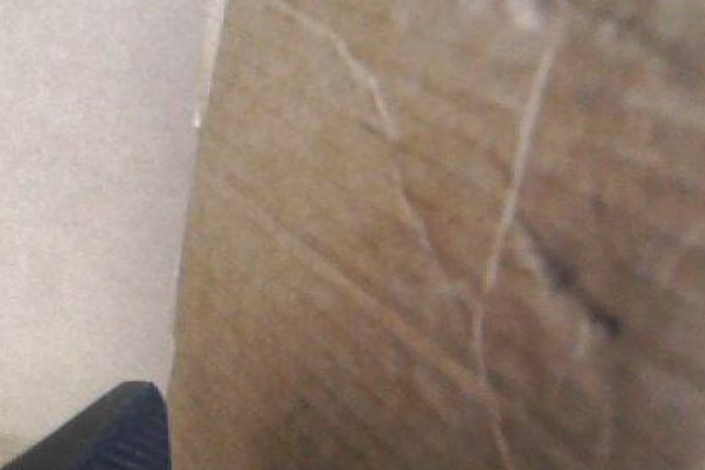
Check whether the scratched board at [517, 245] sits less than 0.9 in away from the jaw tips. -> no
